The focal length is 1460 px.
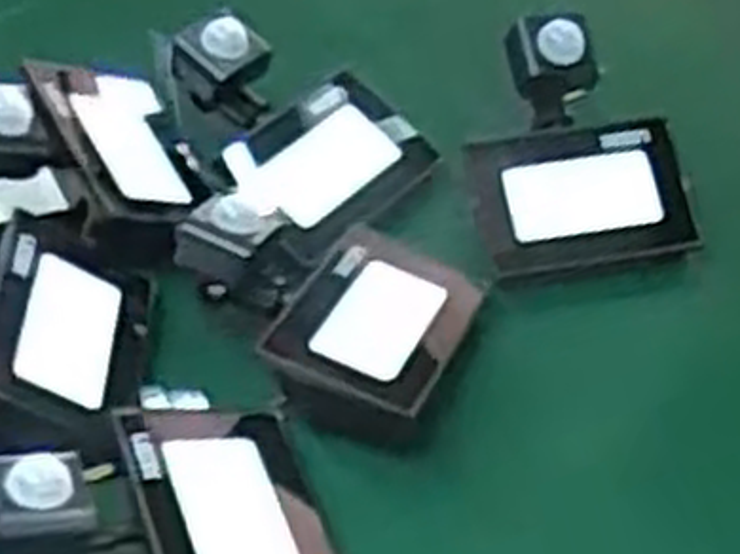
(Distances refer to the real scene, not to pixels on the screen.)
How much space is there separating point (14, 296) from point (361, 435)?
0.163 meters

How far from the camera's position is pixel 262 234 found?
0.669m

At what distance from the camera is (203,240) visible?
66.1 cm

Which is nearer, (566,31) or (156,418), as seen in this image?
(156,418)

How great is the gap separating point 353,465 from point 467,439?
5.7 centimetres

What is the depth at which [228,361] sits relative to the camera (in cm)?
69.9

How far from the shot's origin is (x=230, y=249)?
66.0cm

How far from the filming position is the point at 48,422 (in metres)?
0.632

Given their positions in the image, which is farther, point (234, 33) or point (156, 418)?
point (234, 33)

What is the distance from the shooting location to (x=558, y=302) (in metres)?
0.710

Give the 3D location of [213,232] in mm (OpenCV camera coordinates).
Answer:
(-69, -20, 663)

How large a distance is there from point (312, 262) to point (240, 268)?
0.123 feet

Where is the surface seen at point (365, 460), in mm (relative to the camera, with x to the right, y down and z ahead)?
(-2, 83, 660)

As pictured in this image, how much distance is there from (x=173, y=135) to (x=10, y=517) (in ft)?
0.924

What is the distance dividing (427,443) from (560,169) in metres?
0.151

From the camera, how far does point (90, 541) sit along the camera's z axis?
0.556 metres

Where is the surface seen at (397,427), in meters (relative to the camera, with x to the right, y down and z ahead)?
(0.013, 0.069, 0.666)

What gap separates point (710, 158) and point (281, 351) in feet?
1.302

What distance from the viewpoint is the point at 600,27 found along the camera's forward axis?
93.0cm

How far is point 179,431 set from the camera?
0.621 metres
